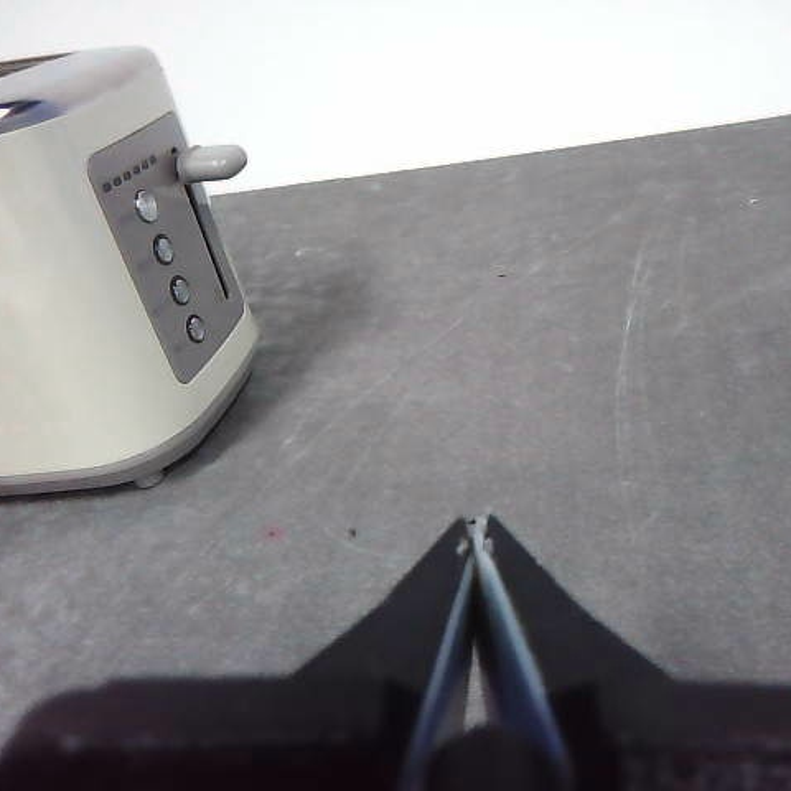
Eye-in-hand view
fingers to the grey lever how far
Roughly is fine. -> Estimated at 296mm.
